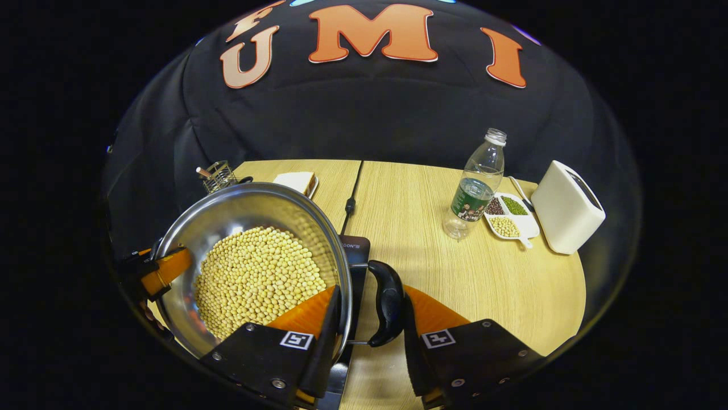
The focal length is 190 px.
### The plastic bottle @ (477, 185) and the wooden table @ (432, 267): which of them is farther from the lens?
wooden table

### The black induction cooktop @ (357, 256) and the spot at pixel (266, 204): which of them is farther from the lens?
black induction cooktop @ (357, 256)

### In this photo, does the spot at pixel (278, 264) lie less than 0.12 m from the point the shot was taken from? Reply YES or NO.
NO

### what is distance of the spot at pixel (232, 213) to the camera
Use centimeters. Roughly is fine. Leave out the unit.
19

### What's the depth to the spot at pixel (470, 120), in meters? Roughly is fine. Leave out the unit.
0.42

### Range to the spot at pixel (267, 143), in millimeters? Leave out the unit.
552

